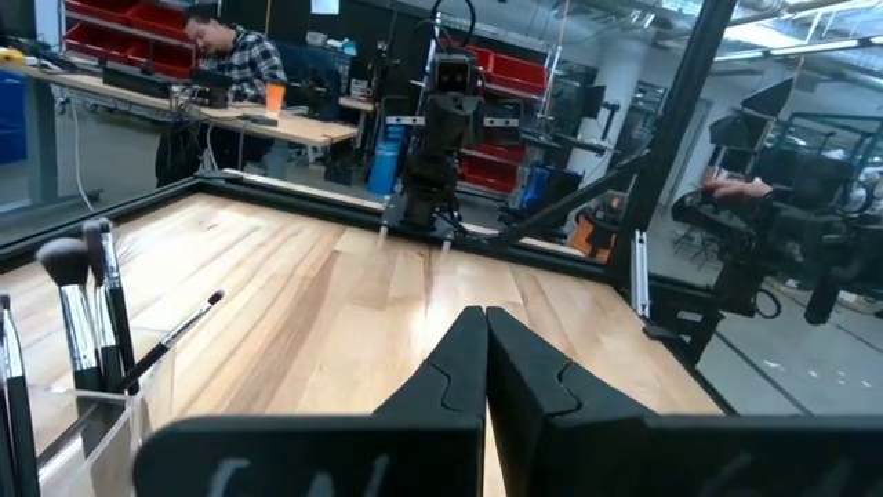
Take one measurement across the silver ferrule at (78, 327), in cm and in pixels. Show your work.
Actual size ≈ 4.4 cm
Edges: (72, 286), (85, 368)
Apparent size = √((85 - 72)² + (368 - 286)²) = 83 px
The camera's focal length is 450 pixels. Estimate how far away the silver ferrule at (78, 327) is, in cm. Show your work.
Depth = focal length × actual size / apparent size = 450 × 4.4 / 83 = 23.9 cm
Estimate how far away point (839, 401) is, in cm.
253.4
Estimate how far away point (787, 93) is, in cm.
390.2
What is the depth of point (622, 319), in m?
0.662
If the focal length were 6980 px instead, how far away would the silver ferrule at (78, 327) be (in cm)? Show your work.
Depth = focal length × actual size / apparent size = 6980 × 4.4 / 83 = 370.0 cm
